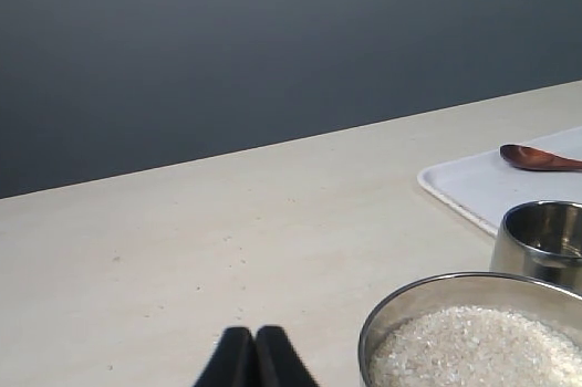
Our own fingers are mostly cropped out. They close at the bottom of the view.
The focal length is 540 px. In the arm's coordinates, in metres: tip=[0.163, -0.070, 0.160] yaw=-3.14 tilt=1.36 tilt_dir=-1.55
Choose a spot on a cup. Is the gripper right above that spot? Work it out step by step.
Cup: pixel (552, 239)
Where the gripper would land: below the picture
Error right in the picture ≈ 0.206 m
Error up in the picture ≈ 0.247 m
Picture right, in the arm's axes = (cos(yaw), sin(yaw)) = (cos(-3.14), sin(-3.14)) = (-1.000, -0.002)
Picture up, in the arm's axes = (-sin(yaw), cos(yaw)) = (0.002, -1.000)
Move = error right × picture right + error up × picture up = 0.206 × (-1.000, -0.002) + 0.247 × (0.002, -1.000) = (-0.206, -0.247) m
Target = tip + move = (0.163, -0.070) + (-0.206, -0.247) = (-0.043, -0.317) m
Distance to move = √((-0.206)² + (-0.247)²) = 0.322 m
Lined up (within 0.02 m)? 0.322 ≥ 0.02, so no
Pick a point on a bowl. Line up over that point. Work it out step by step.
Bowl: pixel (393, 314)
Where the gripper would land: below the picture
Error right in the picture ≈ 0.070 m
Error up in the picture ≈ 0.151 m
Picture right, in the arm's axes = (cos(yaw), sin(yaw)) = (cos(-3.14), sin(-3.14)) = (-1.000, -0.002)
Picture up, in the arm's axes = (-sin(yaw), cos(yaw)) = (0.002, -1.000)
Move = error right × picture right + error up × picture up = 0.070 × (-1.000, -0.002) + 0.151 × (0.002, -1.000) = (-0.070, -0.151) m
Target = tip + move = (0.163, -0.070) + (-0.070, -0.151) = (0.093, -0.221) m
Distance to move = √((-0.070)² + (-0.151)²) = 0.166 m
Already lined up (within 0.02 m)? 0.166 ≥ 0.02, so no
